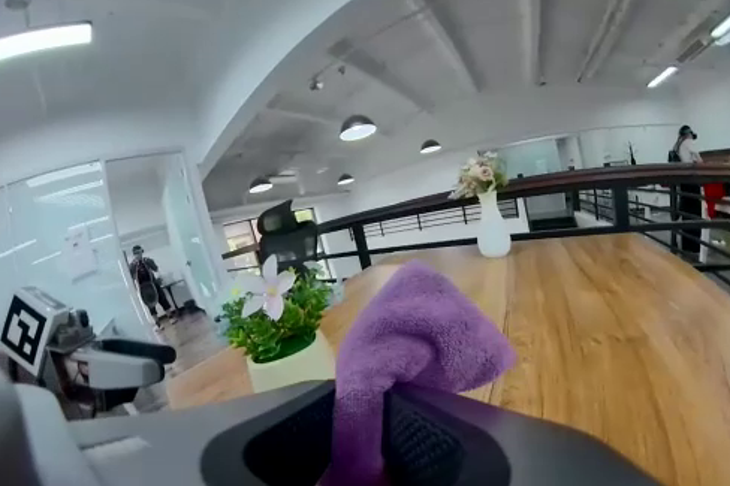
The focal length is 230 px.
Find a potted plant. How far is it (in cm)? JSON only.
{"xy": [275, 344], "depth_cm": 27.1}
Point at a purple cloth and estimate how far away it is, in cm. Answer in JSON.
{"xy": [419, 334], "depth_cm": 9.8}
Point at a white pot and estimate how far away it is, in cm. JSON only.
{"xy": [313, 362], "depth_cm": 27.7}
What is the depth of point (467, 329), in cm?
9.9
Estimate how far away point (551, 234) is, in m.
0.724
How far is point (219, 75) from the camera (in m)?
1.729
